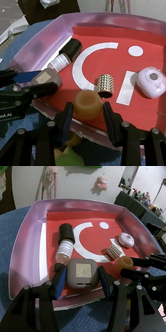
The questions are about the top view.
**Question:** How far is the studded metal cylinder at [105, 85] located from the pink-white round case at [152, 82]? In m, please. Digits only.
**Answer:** 0.069

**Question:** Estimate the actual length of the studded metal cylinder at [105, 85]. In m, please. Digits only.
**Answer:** 0.038

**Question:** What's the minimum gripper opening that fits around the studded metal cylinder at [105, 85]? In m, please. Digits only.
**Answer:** 0.026

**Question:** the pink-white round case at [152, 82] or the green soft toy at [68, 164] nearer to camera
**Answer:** green soft toy

